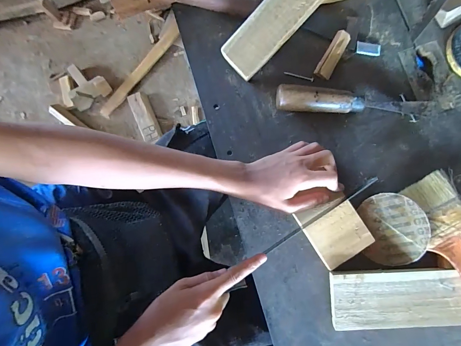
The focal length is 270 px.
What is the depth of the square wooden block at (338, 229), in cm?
34.7
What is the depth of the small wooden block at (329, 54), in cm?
38.3
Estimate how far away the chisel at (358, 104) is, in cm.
36.7
